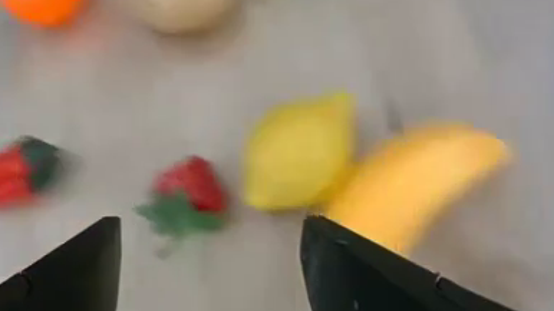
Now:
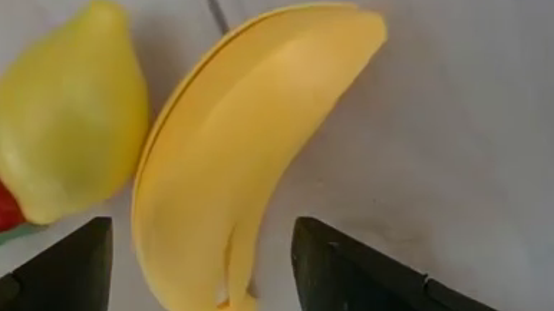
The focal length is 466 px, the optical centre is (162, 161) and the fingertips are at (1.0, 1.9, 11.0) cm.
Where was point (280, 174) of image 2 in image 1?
[432, 217]
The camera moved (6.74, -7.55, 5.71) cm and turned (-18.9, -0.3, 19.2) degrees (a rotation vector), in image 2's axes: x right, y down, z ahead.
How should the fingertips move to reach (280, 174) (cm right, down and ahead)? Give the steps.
In image 1: (432, 217)
Lens distortion: small
Corrected for the turn = (432, 217) rotated by (18.9, 0.3, -19.2) degrees = (425, -34)
Parallax in y = -34 - 174 = -208 px
Pixels from centre = -34 - 161 = -195 px
Depth = (focal length * move down - pixels from centre * move ahead) / parallax = (466 * (-7.55) - (-195) * 5.71) / (-208) = (-3518.3 - (-1113.45)) / (-208) = -2404.85 / (-208) = 11.6 cm
Right of the camera = (x - centre x) * depth / focal length = (280 - 162) * 11.6 / 466 = 2.9 cm
Down from the camera = (y - centre y) * depth / focal length = (174 - 161) * 11.6 / 466 = 0.3 cm
From the fingertips = (right, down, depth) - fingertips = (2.9, 0.3, 11.6) - (1.0, 1.9, 11.0) = (1.9, -1.6, 0.6) cm
Would closing now pinch that exact spot? maybe
